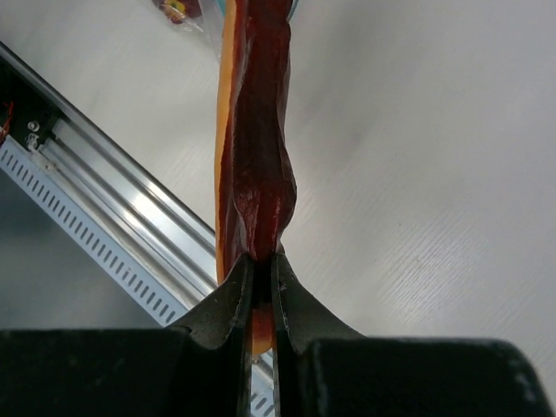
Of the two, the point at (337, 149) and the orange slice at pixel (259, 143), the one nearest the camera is the orange slice at pixel (259, 143).
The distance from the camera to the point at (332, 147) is 36.4 cm.
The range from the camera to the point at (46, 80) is 45.5 cm.
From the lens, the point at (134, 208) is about 42.9 cm away.
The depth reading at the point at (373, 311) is 36.1 cm.
